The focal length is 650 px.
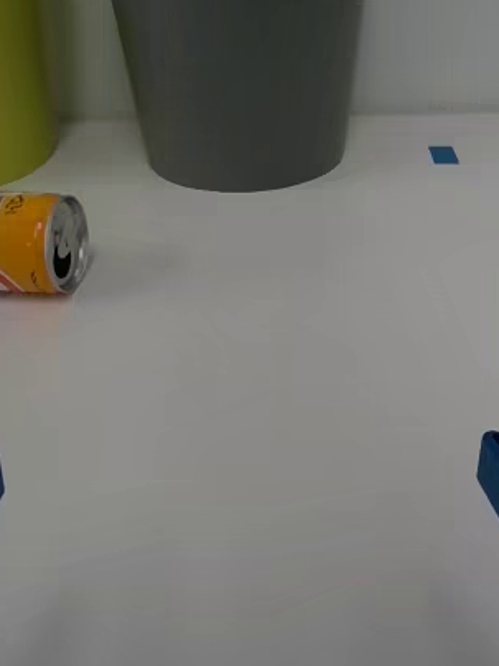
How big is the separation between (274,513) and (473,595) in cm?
6.8

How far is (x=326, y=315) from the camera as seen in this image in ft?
1.076

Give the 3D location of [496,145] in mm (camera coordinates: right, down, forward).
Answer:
(198, -150, 507)

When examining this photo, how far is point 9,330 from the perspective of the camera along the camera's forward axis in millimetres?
326

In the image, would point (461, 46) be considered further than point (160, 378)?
Yes

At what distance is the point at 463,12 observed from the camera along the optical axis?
527 millimetres

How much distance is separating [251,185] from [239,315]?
15.2 centimetres

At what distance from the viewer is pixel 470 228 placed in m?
0.396

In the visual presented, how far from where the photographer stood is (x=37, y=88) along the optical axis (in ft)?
1.571

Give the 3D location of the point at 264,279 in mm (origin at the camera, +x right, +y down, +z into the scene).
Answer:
(8, -30, 358)

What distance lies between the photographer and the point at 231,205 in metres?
0.434

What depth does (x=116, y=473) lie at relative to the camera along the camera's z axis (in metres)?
0.249

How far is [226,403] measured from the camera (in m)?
0.279

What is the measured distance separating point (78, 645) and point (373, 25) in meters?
0.517

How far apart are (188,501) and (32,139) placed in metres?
0.357

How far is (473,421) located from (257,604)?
0.381 feet

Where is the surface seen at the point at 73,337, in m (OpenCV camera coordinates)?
(-0.087, 0.002, 0.319)

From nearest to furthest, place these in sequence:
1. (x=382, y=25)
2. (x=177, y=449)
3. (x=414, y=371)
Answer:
(x=177, y=449) < (x=414, y=371) < (x=382, y=25)

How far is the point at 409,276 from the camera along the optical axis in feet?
1.162

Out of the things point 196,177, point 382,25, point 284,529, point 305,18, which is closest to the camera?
point 284,529

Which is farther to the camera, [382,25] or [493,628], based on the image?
[382,25]

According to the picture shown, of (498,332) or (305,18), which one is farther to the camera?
(305,18)

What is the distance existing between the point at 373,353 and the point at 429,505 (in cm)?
8.6
